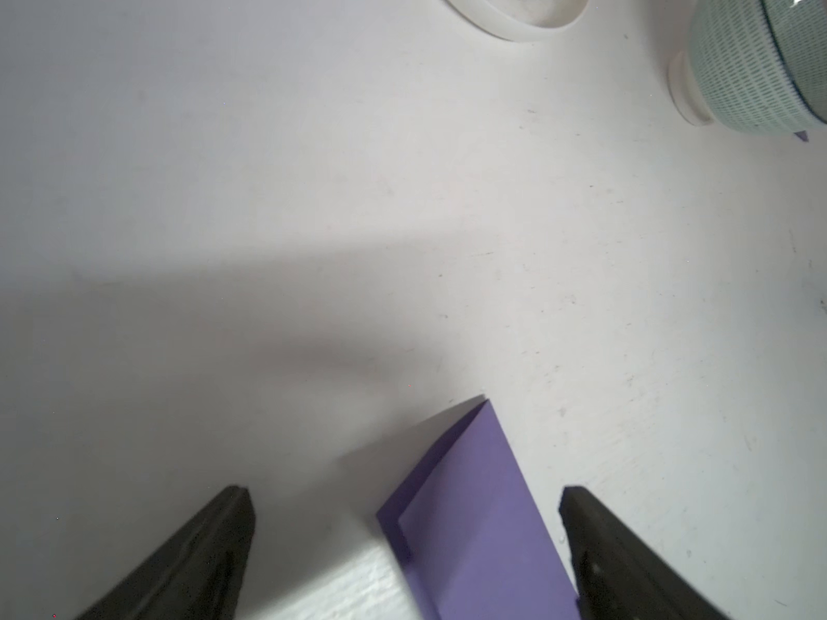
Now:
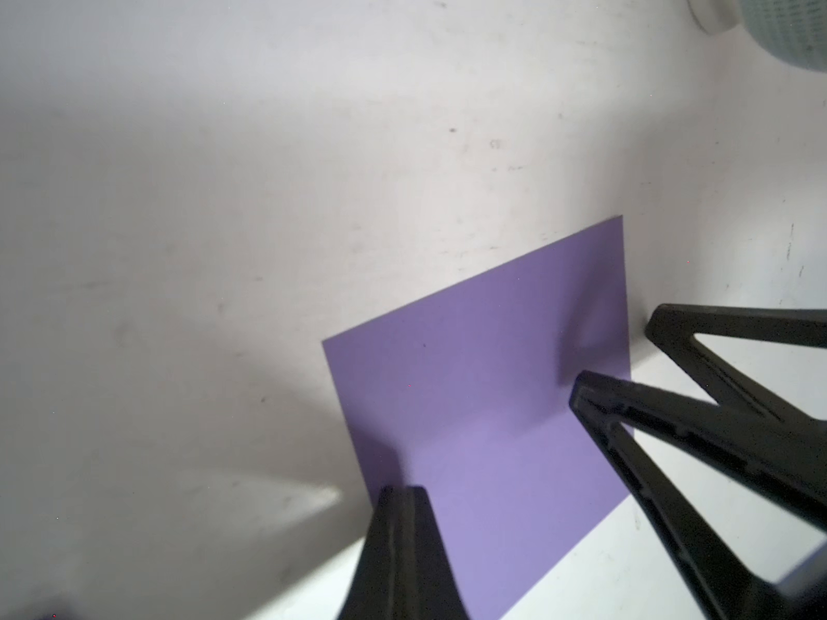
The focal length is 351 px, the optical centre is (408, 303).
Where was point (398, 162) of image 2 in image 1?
[575, 201]
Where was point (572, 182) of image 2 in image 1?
[649, 206]
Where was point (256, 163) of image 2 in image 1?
[528, 204]
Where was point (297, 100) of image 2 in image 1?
[538, 178]
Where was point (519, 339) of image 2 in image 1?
[642, 294]
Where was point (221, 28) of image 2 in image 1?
[513, 155]
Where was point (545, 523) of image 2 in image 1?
[686, 426]
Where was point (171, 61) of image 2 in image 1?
[501, 168]
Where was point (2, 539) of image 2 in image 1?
[465, 364]
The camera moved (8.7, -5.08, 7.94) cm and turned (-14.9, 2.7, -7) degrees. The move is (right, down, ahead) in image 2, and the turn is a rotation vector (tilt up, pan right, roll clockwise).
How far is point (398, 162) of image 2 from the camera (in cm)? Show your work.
Match in image 1: (575, 201)
Lens distortion: small, but non-square pixels can throw off triangulation
Depth ~ 8.5 cm
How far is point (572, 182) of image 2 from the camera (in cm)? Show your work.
Match in image 1: (649, 206)
Lens distortion: small
Corrected for the turn = (649, 206) rotated by (14.9, -2.7, 7) degrees = (664, 136)
Shift in x = 664 - 572 = 92 px
Pixels from centre = 664 - 408 = 256 px
Depth = (focal length * move right - pixels from centre * move ahead) / shift = (351 * 8.7 - 256 * 7.94) / 92 = (3053.7 - 2032.64) / 92 = 1021.06 / 92 = 11.1 cm
